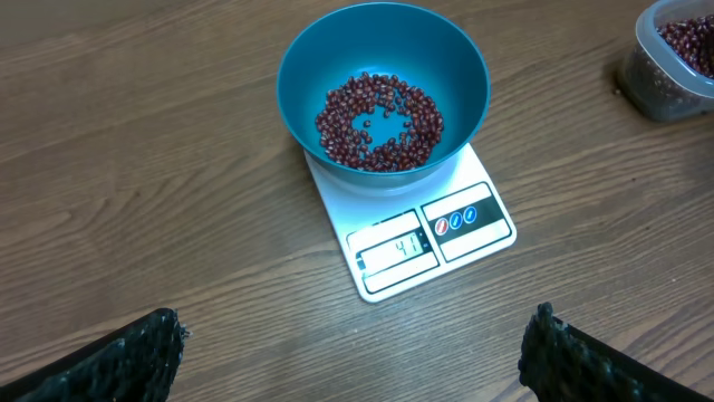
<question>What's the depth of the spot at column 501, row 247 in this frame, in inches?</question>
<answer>Close to 12.7 in.</answer>
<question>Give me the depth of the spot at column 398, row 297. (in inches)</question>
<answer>Roughly 12.6 in.</answer>
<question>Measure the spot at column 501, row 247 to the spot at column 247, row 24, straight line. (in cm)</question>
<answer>Just about 39.7 cm.</answer>
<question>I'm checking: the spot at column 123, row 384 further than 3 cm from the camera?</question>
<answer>yes</answer>
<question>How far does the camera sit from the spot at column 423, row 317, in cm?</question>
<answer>The spot at column 423, row 317 sits about 31.4 cm away.</answer>
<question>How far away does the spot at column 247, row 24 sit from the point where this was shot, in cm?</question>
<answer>Around 45.2 cm.</answer>
